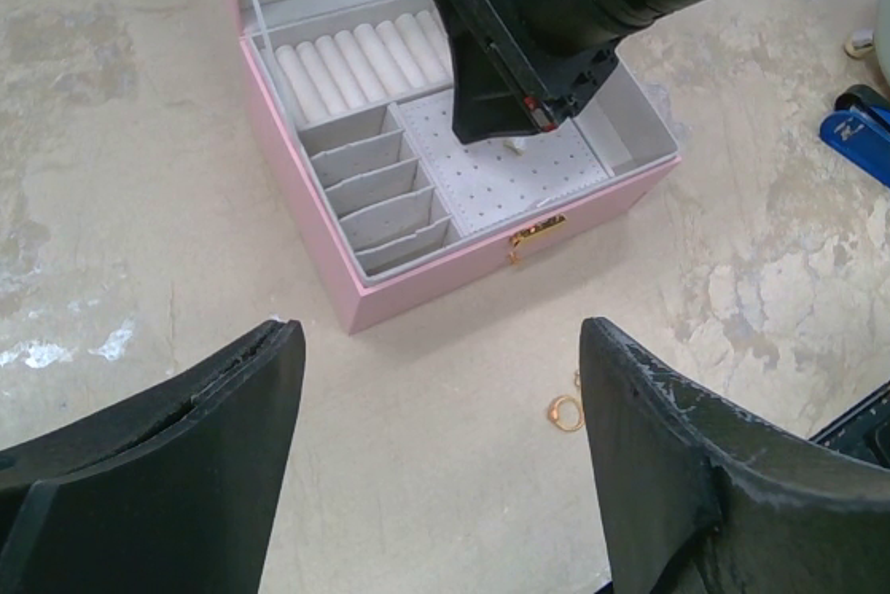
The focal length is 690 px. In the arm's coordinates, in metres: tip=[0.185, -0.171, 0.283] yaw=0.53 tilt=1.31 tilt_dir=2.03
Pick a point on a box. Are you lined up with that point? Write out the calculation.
Box: at (424, 211)
Spot straight below the gripper: (344, 477)
Offset right in the picture ≈ 0.029 m
Offset up in the picture ≈ 0.138 m
Picture right, in the arm's axes = (cos(yaw), sin(yaw)) = (cos(0.53), sin(0.53)) = (0.863, 0.506)
Picture up, in the arm's axes = (-sin(yaw), cos(yaw)) = (-0.506, 0.863)
Move = offset right · picture right + offset up · picture up = 0.029 · (0.863, 0.506) + 0.138 · (-0.506, 0.863) = (-0.045, 0.134) m
Goal = tip + move = (0.185, -0.171) + (-0.045, 0.134) = (0.140, -0.037) m
Length of the move = √((-0.045)² + 0.134²) = 0.141 m
Lined up (within 0.02 m)? 0.141 ≥ 0.02, so no
